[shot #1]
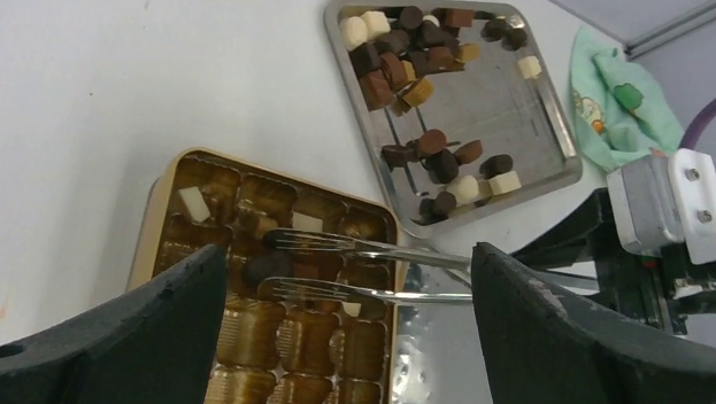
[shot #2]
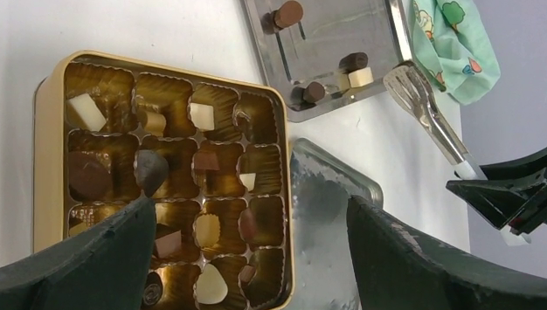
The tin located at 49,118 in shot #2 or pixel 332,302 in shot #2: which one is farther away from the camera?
Pixel 332,302 in shot #2 is the farther one.
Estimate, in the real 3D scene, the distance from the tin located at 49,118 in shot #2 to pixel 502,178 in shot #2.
About 49.9 cm.
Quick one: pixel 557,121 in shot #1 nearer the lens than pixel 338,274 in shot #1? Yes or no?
No.
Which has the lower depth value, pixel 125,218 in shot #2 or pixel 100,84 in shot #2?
Pixel 125,218 in shot #2 is closer.
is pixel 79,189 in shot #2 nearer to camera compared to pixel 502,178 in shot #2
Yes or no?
Yes.
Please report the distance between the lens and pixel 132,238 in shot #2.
It's 11.5 cm away.
